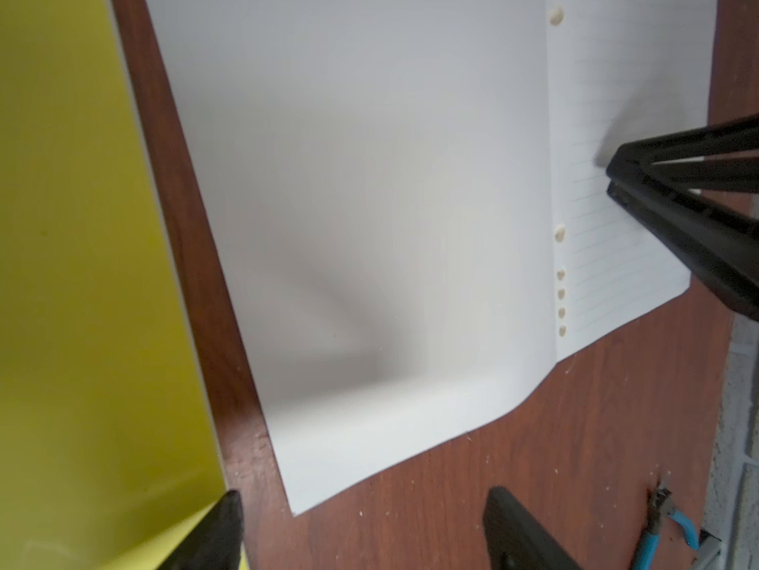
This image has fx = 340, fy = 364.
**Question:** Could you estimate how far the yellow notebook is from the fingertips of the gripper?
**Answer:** 8.2cm.

